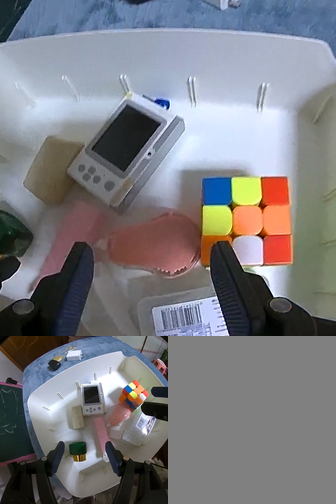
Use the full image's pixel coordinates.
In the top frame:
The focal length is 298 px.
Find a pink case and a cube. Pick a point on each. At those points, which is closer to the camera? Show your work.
Pink case: pixel (153, 241), depth ≈ 20.4 cm
Cube: pixel (247, 217), depth ≈ 16.3 cm
Comparison: 16.3 < 20.4
Closer to the camera: cube
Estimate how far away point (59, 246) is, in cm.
21.2
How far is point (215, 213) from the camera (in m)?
0.168
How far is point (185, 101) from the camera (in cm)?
25.3
